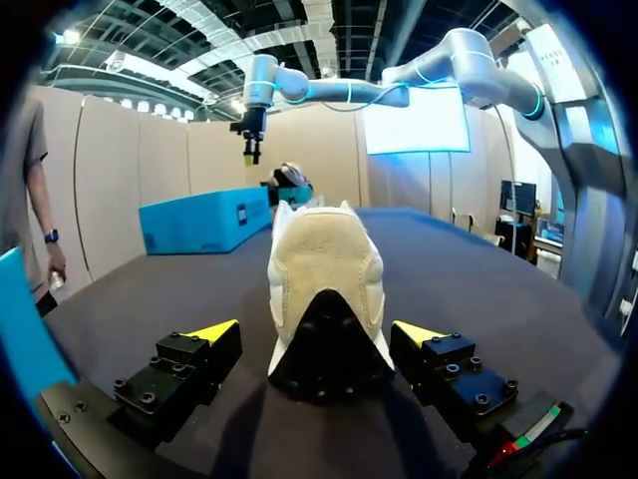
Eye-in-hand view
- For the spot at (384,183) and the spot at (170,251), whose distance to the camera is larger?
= spot at (384,183)
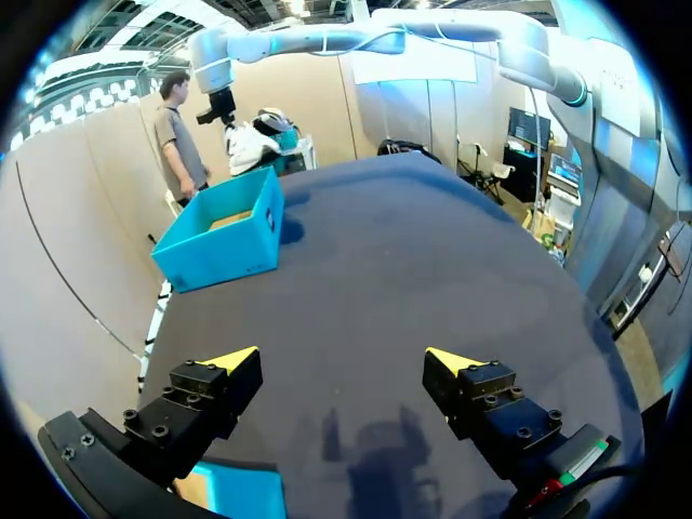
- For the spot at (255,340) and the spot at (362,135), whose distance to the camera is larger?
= spot at (362,135)
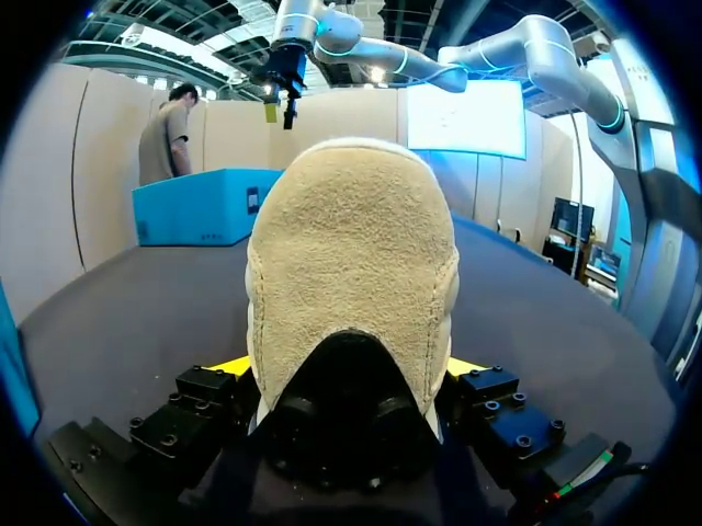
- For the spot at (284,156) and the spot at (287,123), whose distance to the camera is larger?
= spot at (284,156)
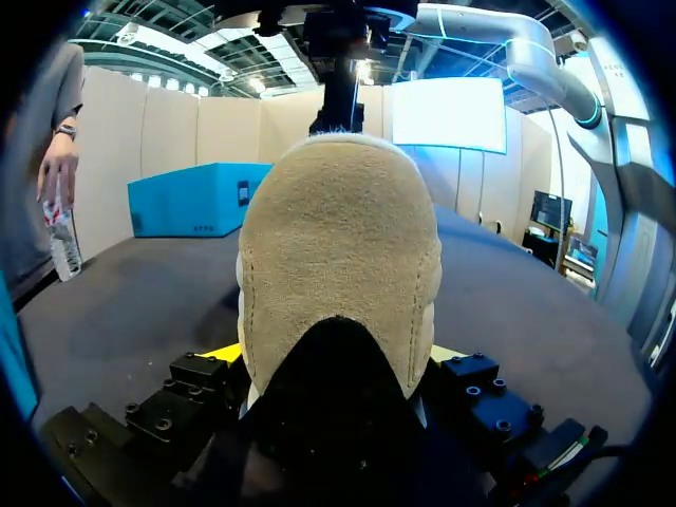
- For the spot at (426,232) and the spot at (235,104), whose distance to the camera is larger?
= spot at (235,104)
